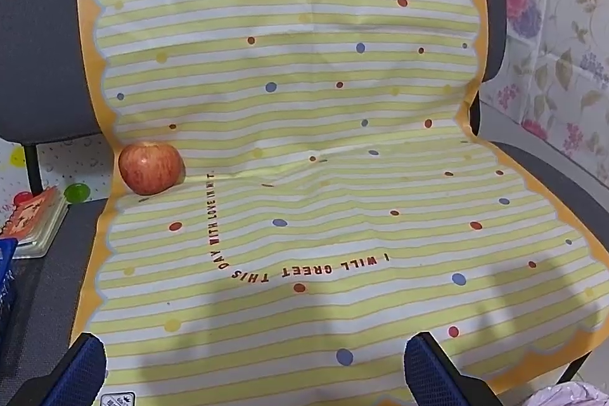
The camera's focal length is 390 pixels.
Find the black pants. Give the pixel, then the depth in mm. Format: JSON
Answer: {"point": null, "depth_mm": null}
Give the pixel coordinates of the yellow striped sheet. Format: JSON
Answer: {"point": [281, 243]}
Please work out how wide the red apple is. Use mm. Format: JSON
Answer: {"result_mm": 83}
